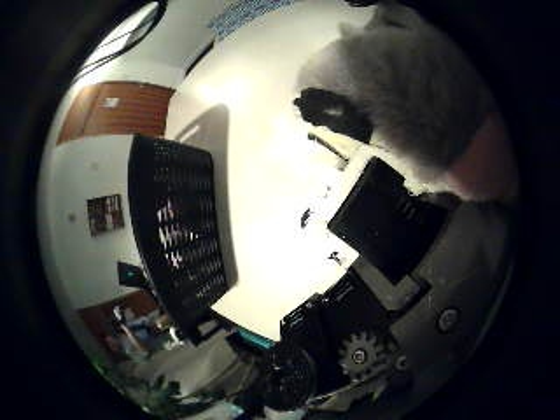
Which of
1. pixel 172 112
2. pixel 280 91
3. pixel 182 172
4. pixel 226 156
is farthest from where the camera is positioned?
pixel 172 112

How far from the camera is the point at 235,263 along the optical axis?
0.228m

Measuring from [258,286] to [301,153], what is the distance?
218mm

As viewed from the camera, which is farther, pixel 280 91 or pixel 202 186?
pixel 202 186

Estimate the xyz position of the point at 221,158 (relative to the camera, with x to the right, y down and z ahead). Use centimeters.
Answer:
(-9.6, -8.3, 21.0)

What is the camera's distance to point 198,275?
0.631ft

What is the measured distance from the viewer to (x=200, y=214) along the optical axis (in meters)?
0.203

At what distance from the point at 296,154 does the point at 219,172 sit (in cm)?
14.1

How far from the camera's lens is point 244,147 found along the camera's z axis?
182 millimetres

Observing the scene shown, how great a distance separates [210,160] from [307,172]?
0.177 metres

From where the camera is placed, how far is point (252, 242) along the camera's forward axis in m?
0.197

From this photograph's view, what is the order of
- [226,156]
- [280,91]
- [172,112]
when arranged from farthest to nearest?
1. [172,112]
2. [226,156]
3. [280,91]

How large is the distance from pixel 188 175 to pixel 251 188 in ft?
0.340

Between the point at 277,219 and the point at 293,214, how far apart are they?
24 millimetres

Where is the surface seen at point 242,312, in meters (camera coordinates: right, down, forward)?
(-0.081, 0.248, 0.251)

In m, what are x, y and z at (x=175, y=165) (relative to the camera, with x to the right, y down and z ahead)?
(-0.146, -0.060, 0.157)

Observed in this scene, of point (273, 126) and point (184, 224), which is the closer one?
point (273, 126)

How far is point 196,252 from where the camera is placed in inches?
7.67

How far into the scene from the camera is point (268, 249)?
183 millimetres

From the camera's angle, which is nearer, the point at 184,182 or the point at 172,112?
the point at 184,182

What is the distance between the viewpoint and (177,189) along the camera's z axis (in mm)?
164

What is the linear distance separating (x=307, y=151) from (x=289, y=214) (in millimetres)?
76

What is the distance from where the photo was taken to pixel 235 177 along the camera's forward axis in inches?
7.77
